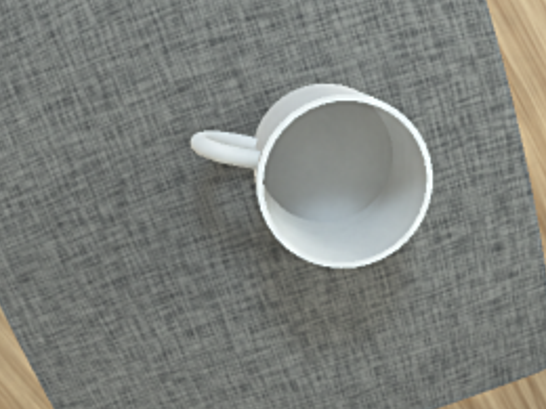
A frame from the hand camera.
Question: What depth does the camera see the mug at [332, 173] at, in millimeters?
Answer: 411mm.

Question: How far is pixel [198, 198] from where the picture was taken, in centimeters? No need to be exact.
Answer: The depth is 41cm.

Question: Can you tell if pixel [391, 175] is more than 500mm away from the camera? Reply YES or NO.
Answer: NO

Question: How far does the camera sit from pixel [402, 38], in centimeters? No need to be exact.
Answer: I'd say 40cm.

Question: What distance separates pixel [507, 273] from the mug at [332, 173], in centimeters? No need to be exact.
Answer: Looks like 15cm.

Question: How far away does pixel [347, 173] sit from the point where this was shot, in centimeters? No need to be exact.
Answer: Its depth is about 41cm.

